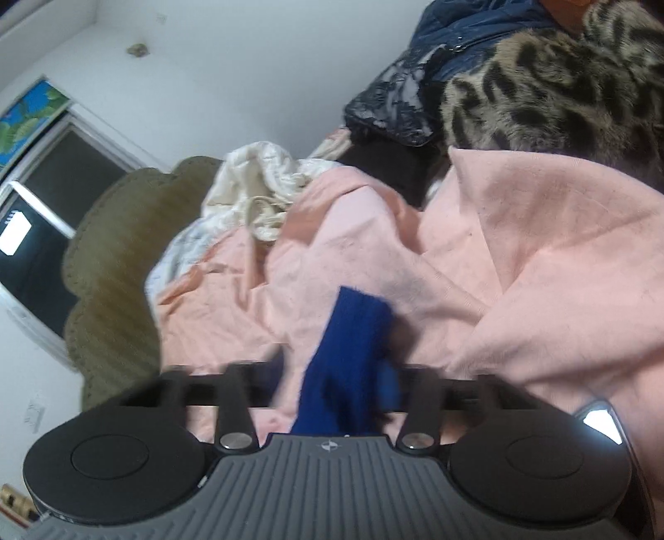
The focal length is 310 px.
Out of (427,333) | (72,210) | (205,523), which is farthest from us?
(72,210)

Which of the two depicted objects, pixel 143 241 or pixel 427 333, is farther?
pixel 143 241

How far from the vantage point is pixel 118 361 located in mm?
1198

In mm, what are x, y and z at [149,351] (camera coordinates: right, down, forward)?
(-867, 354, 1296)

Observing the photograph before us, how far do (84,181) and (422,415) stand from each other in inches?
76.05

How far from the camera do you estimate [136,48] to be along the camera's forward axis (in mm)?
1426

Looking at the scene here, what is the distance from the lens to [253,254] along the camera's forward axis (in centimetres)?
39.6

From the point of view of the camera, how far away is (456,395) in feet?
0.259

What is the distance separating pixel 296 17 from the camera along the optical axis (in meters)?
1.144

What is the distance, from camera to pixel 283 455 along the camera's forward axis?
2.08 inches

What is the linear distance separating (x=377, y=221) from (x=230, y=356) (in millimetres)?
294

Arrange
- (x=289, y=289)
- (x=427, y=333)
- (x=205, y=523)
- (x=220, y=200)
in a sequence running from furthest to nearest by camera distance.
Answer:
1. (x=220, y=200)
2. (x=289, y=289)
3. (x=427, y=333)
4. (x=205, y=523)

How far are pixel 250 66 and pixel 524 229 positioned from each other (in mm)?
1962

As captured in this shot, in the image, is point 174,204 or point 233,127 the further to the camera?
point 233,127

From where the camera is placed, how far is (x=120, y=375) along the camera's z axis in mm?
1186

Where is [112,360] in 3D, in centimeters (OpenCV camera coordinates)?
(-102.9, 39.3, 117.9)

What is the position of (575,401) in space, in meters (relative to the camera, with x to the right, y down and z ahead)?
(0.085, 0.042, 0.074)

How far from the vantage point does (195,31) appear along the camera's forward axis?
4.409ft

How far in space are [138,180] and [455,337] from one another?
1.787 m

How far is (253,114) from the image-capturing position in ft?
5.980

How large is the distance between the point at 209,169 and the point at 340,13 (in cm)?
113.8

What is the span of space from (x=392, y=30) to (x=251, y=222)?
127.3 cm

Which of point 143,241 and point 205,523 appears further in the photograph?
point 143,241
